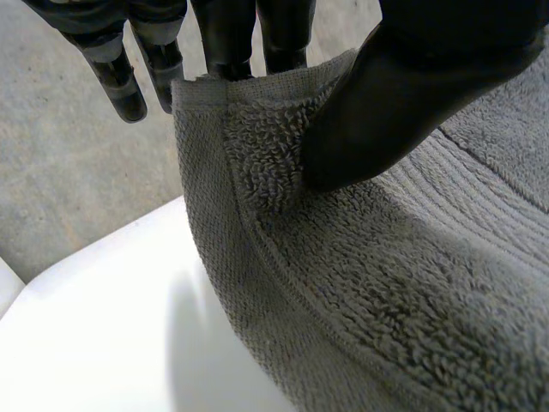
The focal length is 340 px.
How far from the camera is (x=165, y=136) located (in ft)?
1.684

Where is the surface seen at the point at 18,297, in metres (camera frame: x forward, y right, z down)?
(0.432, -0.333, 0.115)

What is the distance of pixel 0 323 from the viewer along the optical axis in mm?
380

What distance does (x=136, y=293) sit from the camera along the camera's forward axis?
11.83 inches

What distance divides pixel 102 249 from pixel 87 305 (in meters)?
0.154

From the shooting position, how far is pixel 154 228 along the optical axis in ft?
1.456

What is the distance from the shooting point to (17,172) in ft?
1.506

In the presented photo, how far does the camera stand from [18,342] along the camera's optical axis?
314 millimetres

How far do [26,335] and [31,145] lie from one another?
267mm

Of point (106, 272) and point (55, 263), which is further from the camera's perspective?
point (55, 263)

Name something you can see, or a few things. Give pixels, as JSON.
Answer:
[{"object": "grey towel", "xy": [386, 300]}]

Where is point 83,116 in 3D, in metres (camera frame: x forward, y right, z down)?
(0.469, -0.269, -0.130)

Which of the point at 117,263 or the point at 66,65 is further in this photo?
the point at 66,65

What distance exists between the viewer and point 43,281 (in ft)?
1.458

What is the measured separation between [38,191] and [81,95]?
14.9 cm

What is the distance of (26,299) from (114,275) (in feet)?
0.490

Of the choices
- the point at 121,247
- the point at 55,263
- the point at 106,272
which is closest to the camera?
the point at 106,272

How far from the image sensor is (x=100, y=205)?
50.5 cm
